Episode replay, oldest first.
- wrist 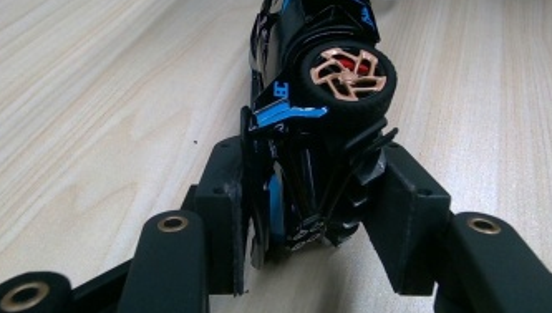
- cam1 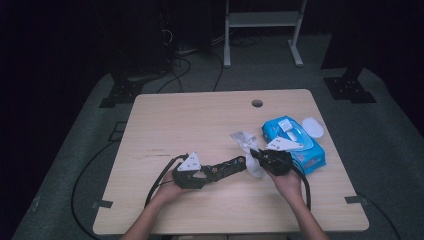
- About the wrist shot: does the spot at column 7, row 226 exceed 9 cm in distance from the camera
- yes
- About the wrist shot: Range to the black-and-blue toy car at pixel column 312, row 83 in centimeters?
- 7.3 cm
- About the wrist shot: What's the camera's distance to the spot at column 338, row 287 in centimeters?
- 11.7 cm
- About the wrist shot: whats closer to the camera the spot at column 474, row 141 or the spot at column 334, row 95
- the spot at column 334, row 95
